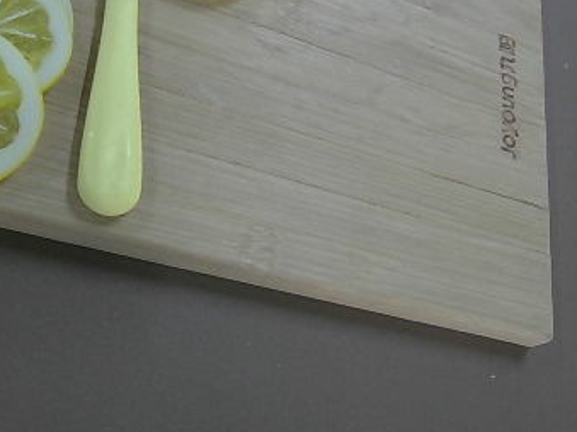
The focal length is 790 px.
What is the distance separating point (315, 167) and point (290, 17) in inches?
2.78

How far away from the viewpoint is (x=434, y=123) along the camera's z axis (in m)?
0.362

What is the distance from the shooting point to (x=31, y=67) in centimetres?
27.9

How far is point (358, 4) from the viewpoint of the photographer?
1.199 feet

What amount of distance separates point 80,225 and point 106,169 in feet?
0.071

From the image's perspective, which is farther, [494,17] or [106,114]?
[494,17]

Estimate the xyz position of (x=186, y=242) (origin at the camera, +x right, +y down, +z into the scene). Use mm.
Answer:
(-38, 10, 294)

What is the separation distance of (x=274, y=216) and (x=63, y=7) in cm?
11.1

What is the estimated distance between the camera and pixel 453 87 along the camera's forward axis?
1.224ft

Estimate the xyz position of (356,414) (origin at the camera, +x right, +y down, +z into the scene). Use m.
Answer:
(0.027, 0.079, 0.319)

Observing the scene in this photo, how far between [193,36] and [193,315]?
112mm

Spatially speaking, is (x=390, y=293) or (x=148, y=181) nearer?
(x=148, y=181)

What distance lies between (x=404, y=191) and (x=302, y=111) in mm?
56

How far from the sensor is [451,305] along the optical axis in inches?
13.15

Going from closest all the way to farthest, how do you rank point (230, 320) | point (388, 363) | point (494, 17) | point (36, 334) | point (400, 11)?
point (36, 334) → point (230, 320) → point (388, 363) → point (400, 11) → point (494, 17)

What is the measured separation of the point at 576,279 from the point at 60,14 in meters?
0.268

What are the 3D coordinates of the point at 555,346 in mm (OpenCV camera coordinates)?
(126, 61, 371)

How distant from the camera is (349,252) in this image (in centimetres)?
32.2

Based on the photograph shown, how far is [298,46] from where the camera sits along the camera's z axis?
0.343m

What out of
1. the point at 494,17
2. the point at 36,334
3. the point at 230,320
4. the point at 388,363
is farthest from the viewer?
the point at 494,17

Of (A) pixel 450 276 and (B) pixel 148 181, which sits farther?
(A) pixel 450 276

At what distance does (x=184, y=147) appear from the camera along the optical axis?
30.5 centimetres

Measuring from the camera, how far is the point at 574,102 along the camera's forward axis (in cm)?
42.9
